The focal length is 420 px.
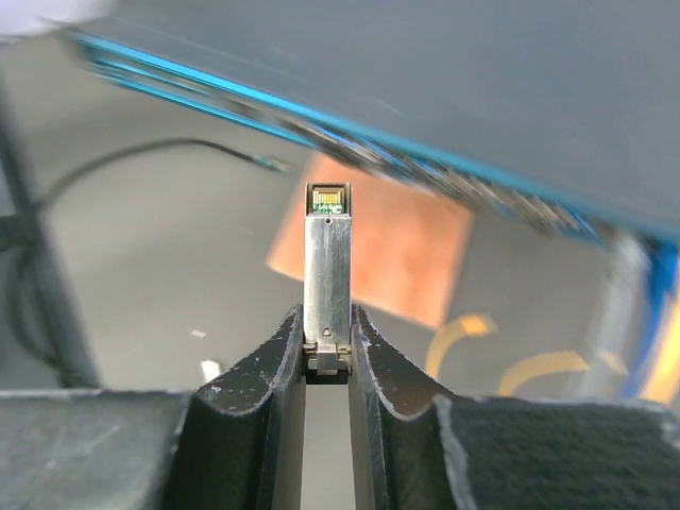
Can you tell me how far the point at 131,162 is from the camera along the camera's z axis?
1.863 ft

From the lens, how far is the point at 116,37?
0.25 metres

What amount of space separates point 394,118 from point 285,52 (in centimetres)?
7.9

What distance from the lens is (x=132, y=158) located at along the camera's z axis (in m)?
0.57

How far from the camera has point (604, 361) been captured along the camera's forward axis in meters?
0.26

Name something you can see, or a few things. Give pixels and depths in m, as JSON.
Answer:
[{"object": "upright silver metal module", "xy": [327, 255], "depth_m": 0.119}]

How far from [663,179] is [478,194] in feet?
0.37

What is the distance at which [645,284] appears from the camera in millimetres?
255

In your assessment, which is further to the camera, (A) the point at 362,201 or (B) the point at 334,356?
(A) the point at 362,201

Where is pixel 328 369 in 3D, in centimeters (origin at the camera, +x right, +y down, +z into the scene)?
(-0.3, 3.2, 11.9)

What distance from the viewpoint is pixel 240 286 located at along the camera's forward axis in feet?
1.70

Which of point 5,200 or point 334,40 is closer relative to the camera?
point 334,40

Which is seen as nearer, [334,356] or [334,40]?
[334,356]

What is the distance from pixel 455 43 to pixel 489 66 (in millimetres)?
27

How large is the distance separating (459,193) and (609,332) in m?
0.12

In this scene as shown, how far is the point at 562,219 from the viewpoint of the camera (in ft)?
0.84

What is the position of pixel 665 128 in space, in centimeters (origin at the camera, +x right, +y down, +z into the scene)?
(20.7, -8.3, 26.1)

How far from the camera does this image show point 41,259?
517mm
